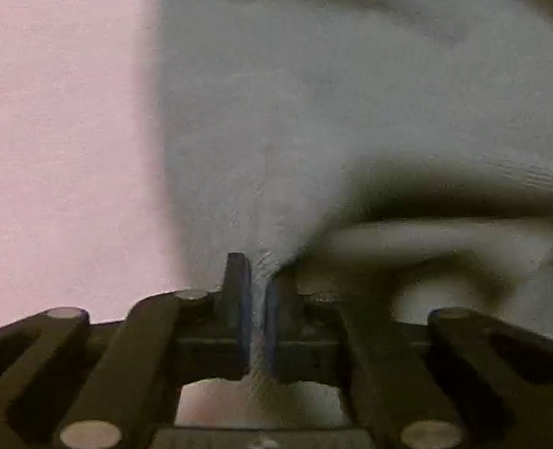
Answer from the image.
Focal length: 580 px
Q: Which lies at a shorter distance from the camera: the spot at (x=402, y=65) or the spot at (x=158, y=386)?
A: The spot at (x=158, y=386).
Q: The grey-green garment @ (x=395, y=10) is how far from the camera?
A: Around 286 mm.
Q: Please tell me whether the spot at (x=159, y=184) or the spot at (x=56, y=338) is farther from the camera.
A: The spot at (x=159, y=184).
